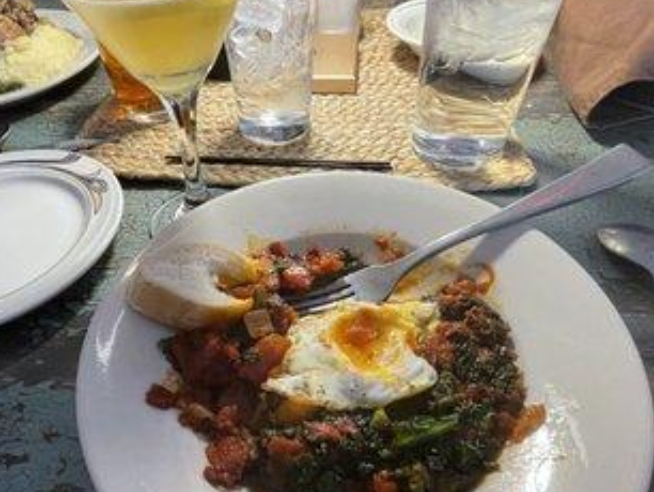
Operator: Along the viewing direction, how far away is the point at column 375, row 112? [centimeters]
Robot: 52.1
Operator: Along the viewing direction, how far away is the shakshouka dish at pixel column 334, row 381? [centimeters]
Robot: 32.2
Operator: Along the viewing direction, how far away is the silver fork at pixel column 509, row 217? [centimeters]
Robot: 36.2
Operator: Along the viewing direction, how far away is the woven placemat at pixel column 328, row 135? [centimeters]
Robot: 50.3
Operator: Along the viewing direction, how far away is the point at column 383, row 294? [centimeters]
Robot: 37.0
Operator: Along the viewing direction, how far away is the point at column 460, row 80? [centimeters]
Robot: 45.2
